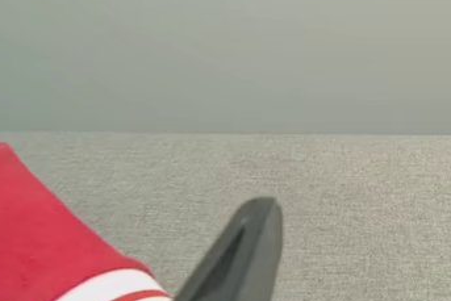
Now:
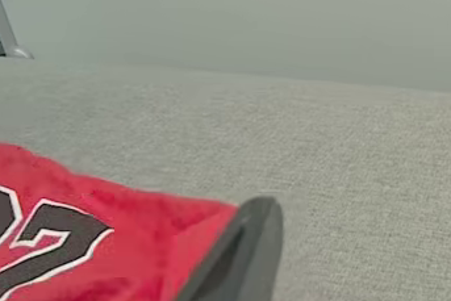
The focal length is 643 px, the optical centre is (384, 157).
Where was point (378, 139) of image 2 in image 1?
[90, 193]
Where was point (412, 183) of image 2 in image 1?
[115, 237]
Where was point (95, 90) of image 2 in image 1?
out of view
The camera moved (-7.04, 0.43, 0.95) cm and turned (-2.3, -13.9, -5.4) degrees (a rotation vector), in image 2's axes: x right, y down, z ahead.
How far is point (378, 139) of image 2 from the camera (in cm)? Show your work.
Same point in image 1: (90, 193)
Lens distortion: small
Corrected for the turn = (90, 193) rotated by (2.3, 13.9, 5.4) degrees = (262, 147)
Shift in x = 262 - 378 = -116 px
Pixels from centre = 262 - 384 = -122 px
Depth = (focal length * move right - pixels from centre * move ahead) / shift = (643 * (-7.04) - (-122) * 0.95) / (-116) = (-4526.72 - (-115.9)) / (-116) = -4410.82 / (-116) = 38.0 cm
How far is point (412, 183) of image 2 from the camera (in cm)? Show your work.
Same point in image 1: (115, 237)
Lens distortion: small
Corrected for the turn = (115, 237) rotated by (2.3, 13.9, 5.4) degrees = (280, 190)
Shift in x = 280 - 412 = -132 px
Pixels from centre = 280 - 384 = -104 px
Depth = (focal length * move right - pixels from centre * move ahead) / shift = (643 * (-7.04) - (-104) * 0.95) / (-132) = (-4526.72 - (-98.8)) / (-132) = -4427.92 / (-132) = 33.5 cm
